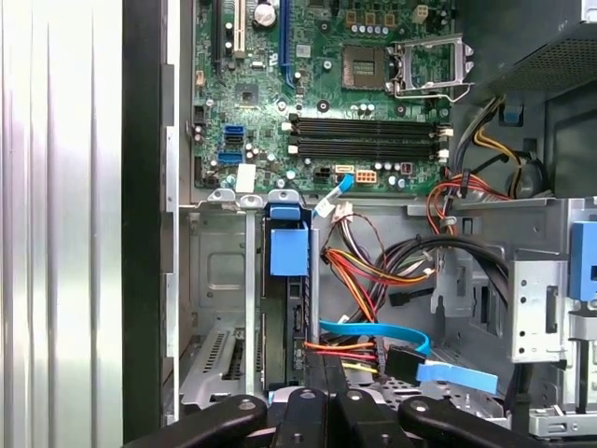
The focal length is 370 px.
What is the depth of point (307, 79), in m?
0.346
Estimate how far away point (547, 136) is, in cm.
37.6
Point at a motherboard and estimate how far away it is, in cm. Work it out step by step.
Position in the image: (299, 78)
Edge pixels: (194, 92), (445, 98)
Apparent span = √((445 − 194)² + (98 − 92)²) = 251 px
True span ≈ 23.9 cm
Distance from the camera = focal length × true span / apparent span = 370 × 23.9 / 251 = 35.2 cm
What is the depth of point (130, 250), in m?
0.184
